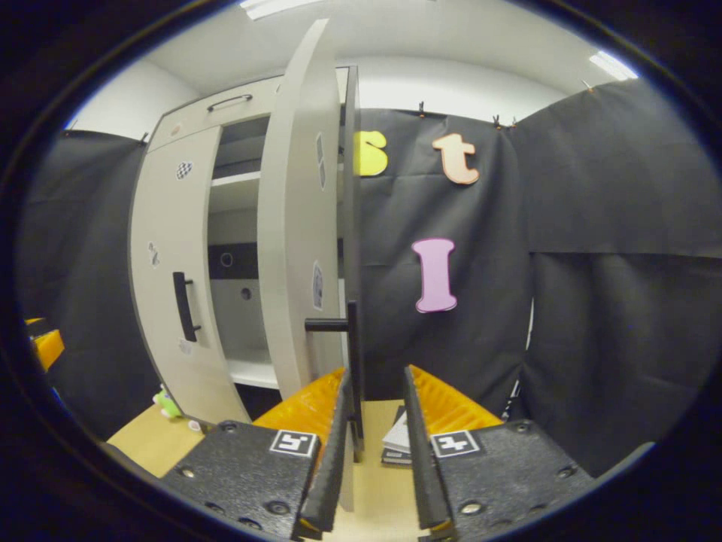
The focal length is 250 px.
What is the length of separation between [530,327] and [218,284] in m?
0.58

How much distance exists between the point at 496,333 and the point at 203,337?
463 mm

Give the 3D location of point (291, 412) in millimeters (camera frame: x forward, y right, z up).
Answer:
(84, -31, -69)

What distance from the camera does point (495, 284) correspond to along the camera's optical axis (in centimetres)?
38.7

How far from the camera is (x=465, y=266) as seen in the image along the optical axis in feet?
1.27

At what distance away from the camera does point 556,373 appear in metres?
0.32

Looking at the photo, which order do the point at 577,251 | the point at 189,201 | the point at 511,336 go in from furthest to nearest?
the point at 511,336, the point at 577,251, the point at 189,201

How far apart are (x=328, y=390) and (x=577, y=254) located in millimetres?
426

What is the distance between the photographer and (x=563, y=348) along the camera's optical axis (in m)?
0.31

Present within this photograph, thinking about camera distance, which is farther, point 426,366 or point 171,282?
point 426,366

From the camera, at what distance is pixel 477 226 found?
1.250 feet

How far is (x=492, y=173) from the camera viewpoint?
376 mm

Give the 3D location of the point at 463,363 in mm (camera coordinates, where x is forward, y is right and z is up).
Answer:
(400, 195, -201)

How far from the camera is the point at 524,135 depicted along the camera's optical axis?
33.6 cm

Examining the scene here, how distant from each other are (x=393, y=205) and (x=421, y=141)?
160mm

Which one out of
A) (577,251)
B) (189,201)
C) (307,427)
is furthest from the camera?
(577,251)

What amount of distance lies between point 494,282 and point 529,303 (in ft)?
0.34

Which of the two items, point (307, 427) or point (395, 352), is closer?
point (307, 427)

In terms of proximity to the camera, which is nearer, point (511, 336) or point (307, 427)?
point (307, 427)

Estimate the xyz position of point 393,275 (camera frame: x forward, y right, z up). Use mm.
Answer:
(393, 54, -9)

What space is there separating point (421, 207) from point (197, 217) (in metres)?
0.33

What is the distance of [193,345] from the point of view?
0.575 feet

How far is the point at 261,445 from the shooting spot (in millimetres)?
52
